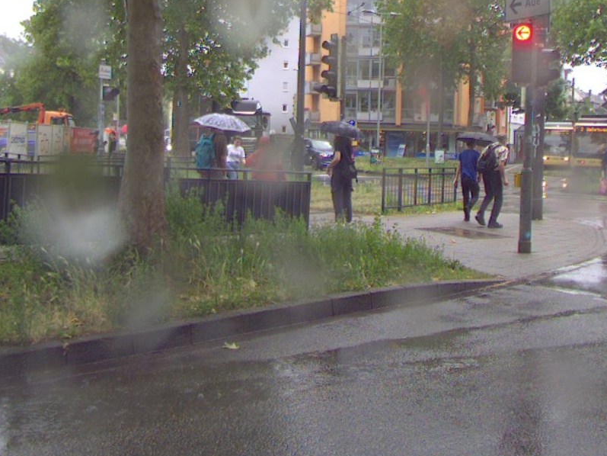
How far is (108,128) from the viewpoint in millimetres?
6845

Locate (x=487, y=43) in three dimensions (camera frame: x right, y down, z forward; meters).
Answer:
(2.66, -2.58, 10.95)

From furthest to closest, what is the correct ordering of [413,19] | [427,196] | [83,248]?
[413,19] → [427,196] → [83,248]

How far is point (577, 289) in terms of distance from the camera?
8032mm

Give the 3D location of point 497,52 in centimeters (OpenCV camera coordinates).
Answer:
(277, -242, 1084)

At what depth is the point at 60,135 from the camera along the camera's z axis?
36.4m

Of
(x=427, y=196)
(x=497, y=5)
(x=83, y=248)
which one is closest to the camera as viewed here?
(x=83, y=248)

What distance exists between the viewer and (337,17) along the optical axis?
6599 centimetres

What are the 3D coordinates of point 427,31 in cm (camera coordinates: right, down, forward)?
(831, -1266, 5033)

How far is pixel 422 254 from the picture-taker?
9.08 m

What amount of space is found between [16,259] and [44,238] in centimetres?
51

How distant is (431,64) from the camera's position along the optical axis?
55414mm

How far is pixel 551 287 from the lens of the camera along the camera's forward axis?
320 inches

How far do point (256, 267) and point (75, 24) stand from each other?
22.8m

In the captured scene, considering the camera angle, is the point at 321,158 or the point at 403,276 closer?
the point at 403,276

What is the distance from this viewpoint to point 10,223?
6.17 meters

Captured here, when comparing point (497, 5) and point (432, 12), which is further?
point (432, 12)

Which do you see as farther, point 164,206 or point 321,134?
point 321,134

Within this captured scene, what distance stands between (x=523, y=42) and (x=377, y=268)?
4431 millimetres

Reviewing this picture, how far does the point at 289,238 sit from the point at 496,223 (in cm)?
671

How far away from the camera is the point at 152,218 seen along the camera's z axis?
22.8 feet

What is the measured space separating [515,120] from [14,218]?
7.35 m

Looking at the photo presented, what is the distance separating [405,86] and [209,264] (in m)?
62.8
